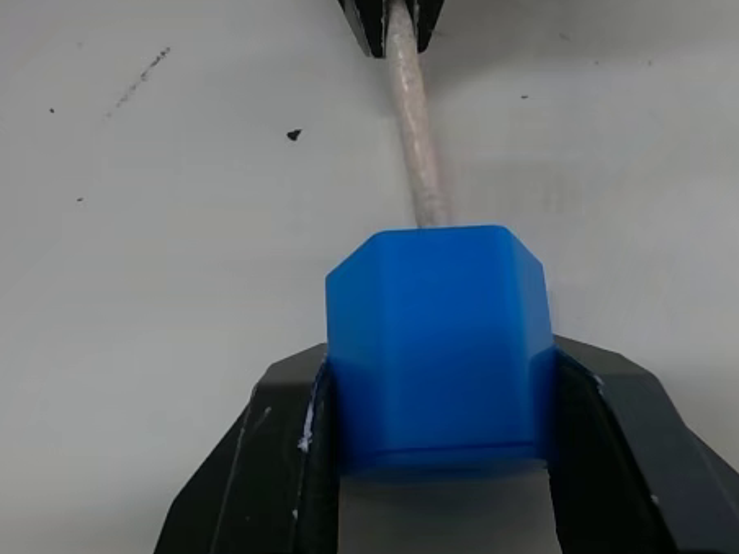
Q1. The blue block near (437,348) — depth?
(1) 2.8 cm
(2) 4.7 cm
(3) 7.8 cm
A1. 3

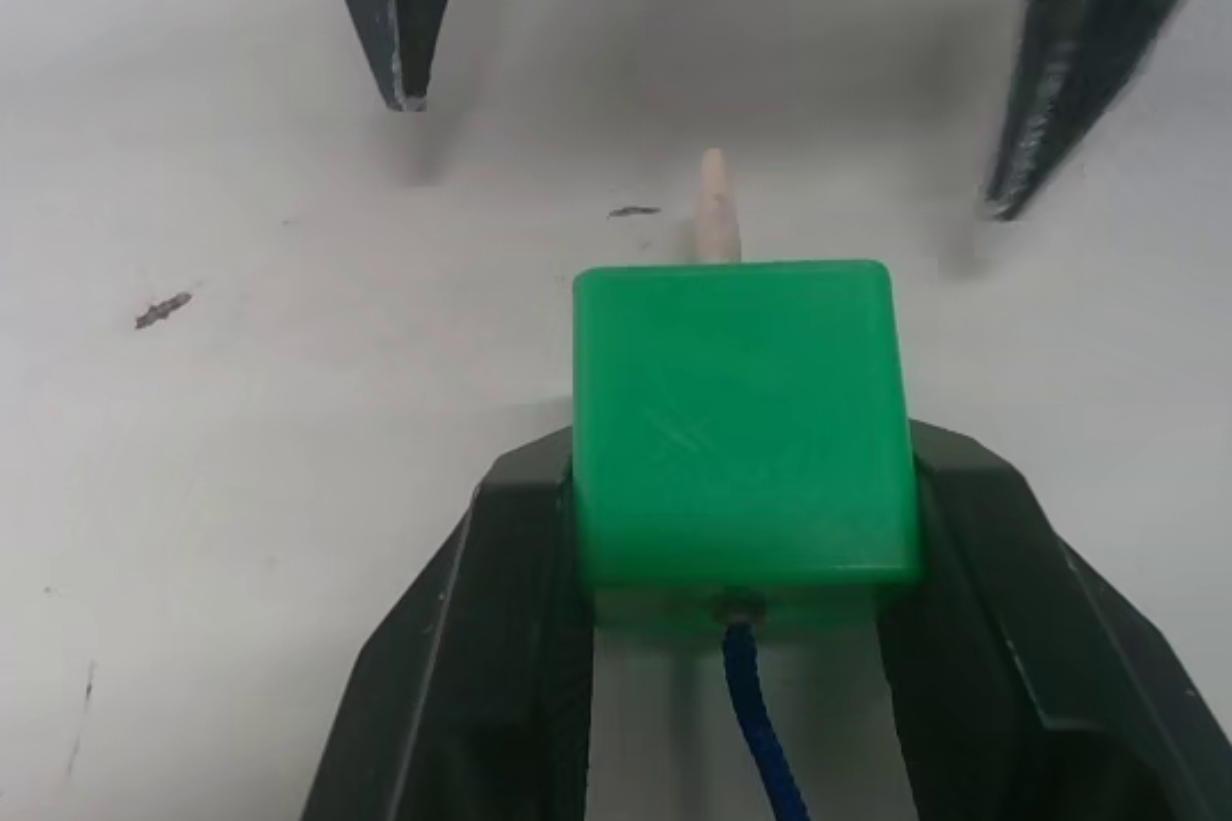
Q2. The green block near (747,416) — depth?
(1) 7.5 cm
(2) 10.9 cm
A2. 1

